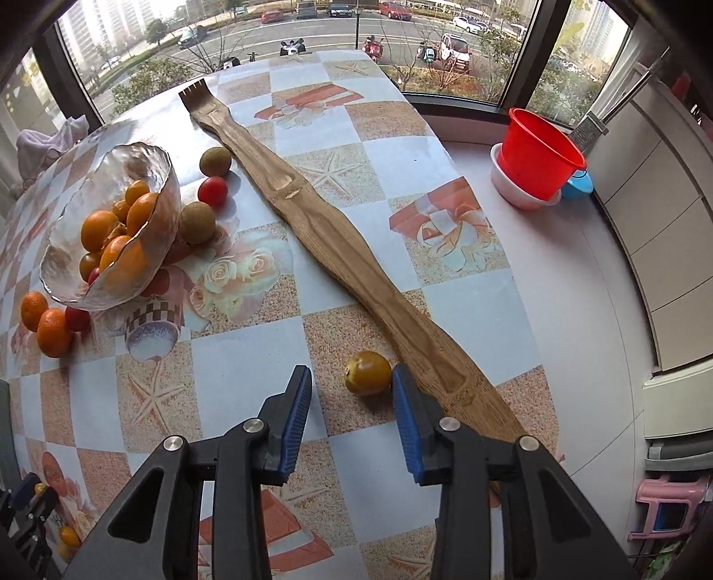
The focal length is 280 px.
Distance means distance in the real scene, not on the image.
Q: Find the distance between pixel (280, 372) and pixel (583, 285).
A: The 3D distance between pixel (280, 372) and pixel (583, 285) comes to 1138 mm.
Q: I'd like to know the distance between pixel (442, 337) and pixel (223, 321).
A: The segment joining pixel (442, 337) and pixel (223, 321) has a length of 116 mm.
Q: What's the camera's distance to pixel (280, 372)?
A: The z-distance from the camera to pixel (280, 372) is 132 mm.
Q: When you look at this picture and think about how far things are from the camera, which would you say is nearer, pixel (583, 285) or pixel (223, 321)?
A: Between pixel (583, 285) and pixel (223, 321), the one more in the foreground is pixel (223, 321).
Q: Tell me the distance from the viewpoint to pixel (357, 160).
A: Along the camera's viewing axis, pixel (357, 160) is 179 mm out.
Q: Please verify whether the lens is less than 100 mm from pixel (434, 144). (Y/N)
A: N
